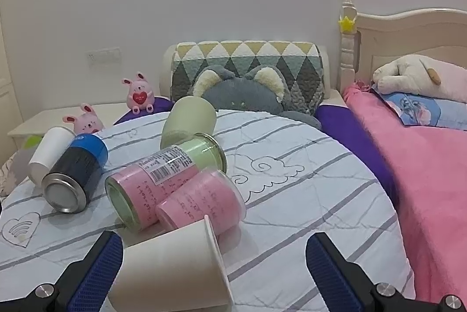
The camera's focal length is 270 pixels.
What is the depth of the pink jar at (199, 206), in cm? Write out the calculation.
Real span ≈ 5.8 cm
Edges: (183, 185), (221, 235)
Span in pixels = √((221 − 183)² + (235 − 185)²) = 63 px
Distance = focal length × real span ÷ span in pixels = 270 × 5.8 ÷ 63 = 24.9 cm
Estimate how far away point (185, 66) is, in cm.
113.0
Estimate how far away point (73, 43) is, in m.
1.346
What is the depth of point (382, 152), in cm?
68.3
